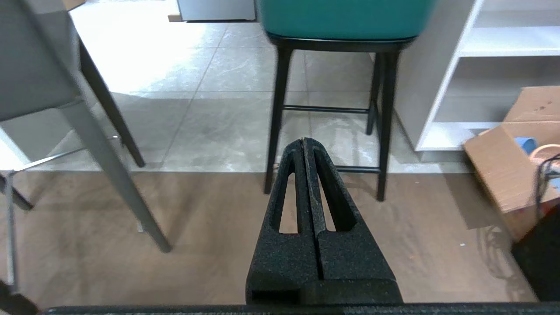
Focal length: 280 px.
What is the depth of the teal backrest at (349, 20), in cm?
58.2
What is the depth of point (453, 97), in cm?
118.0
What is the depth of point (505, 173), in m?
0.792
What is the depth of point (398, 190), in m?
0.980
